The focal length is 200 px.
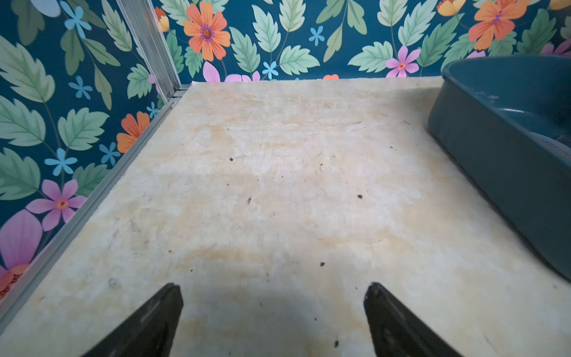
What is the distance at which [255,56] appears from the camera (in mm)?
391

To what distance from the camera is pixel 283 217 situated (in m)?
0.199

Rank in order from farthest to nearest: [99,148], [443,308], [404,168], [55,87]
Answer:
1. [99,148]
2. [55,87]
3. [404,168]
4. [443,308]

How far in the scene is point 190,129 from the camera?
32.1cm

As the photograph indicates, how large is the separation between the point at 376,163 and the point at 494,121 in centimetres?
9.8

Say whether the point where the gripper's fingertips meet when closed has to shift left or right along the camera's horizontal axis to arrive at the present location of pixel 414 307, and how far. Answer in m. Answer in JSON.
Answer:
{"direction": "right", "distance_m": 0.052}

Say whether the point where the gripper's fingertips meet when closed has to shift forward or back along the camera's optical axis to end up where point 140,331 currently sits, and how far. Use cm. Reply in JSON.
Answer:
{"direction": "back", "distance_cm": 2.9}

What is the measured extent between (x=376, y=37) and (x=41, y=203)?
0.542m

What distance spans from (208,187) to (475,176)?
27.8 centimetres

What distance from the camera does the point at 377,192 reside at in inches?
8.23

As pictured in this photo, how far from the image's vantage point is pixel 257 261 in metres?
0.173

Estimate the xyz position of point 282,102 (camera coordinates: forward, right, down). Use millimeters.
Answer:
(351, 13, -128)

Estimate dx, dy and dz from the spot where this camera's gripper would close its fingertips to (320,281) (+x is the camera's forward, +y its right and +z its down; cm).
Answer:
(6.4, 3.5, 2.5)

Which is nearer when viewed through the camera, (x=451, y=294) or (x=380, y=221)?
(x=451, y=294)

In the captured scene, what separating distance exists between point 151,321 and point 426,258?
19.2cm

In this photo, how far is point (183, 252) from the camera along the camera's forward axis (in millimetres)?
183

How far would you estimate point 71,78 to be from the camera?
0.910 ft

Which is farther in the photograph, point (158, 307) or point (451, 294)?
point (451, 294)

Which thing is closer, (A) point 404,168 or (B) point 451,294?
(B) point 451,294

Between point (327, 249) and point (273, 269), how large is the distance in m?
0.049

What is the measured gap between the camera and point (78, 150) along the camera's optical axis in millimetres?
282

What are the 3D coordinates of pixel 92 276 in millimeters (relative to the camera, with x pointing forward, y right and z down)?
(175, -162, 80)

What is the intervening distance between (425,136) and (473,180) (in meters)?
0.075

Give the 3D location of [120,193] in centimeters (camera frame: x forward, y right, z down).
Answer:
(24.6, -19.1, 1.6)

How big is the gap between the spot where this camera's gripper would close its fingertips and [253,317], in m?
0.070

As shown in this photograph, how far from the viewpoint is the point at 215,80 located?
16.89 inches

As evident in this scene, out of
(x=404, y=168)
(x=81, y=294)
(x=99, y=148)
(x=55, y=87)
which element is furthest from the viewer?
(x=99, y=148)
